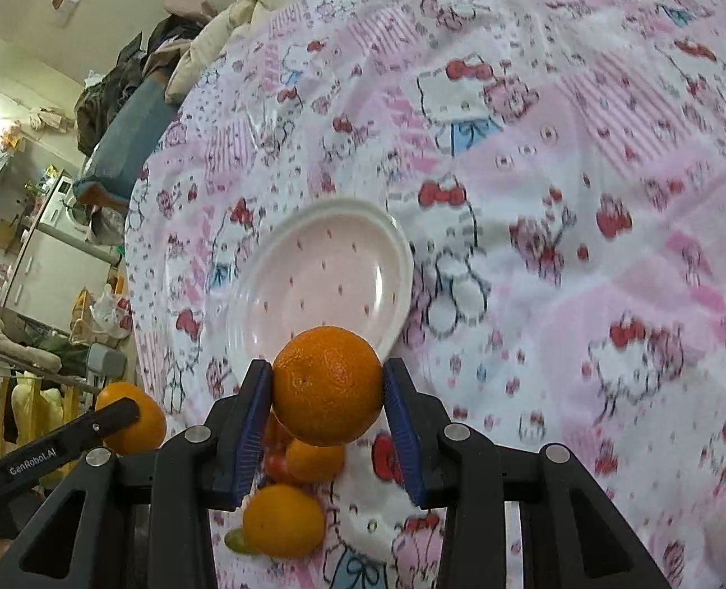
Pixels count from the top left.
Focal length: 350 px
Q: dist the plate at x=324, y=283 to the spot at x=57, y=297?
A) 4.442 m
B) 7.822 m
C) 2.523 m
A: C
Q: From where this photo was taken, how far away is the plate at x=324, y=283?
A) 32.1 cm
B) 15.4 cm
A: A
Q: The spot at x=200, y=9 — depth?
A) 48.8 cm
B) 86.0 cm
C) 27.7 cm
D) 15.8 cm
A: B
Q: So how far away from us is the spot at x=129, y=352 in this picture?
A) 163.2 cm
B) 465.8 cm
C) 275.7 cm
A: A
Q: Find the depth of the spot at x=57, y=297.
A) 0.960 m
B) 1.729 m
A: B
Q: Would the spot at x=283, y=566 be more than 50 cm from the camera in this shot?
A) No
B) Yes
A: A
